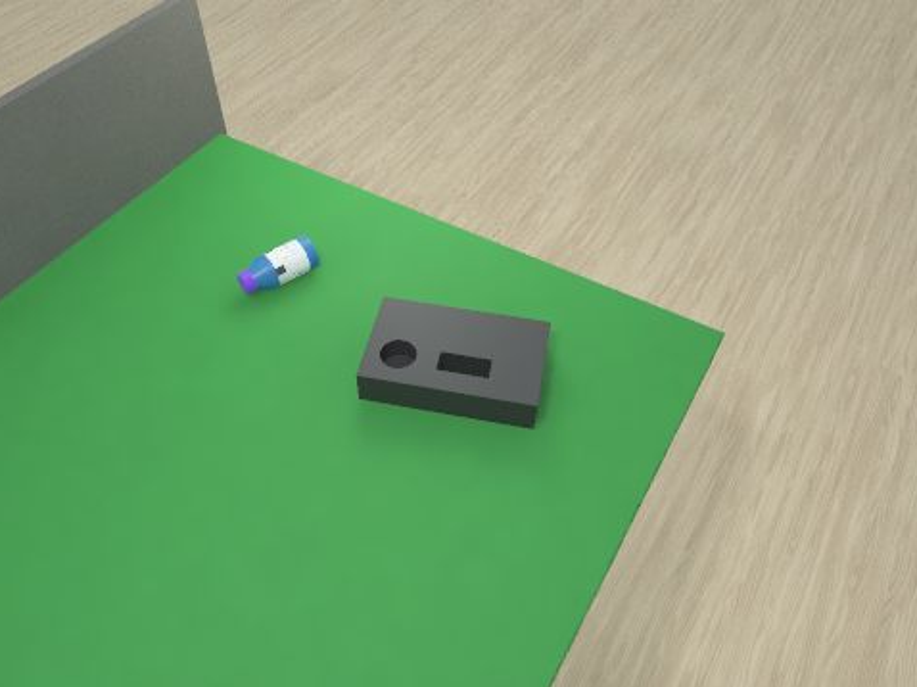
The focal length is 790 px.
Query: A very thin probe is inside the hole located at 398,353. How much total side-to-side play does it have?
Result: 0.044 m
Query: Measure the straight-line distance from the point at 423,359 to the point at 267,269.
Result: 0.257 m
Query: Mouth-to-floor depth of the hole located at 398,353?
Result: 0.028 m
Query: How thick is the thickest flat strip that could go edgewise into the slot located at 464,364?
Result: 0.028 m
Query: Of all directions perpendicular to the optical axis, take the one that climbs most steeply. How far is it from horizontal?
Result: 41°
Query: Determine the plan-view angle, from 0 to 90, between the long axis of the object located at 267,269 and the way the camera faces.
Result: 49°
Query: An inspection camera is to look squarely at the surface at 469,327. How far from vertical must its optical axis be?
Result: 0°
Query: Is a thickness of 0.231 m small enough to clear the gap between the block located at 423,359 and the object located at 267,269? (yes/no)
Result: no
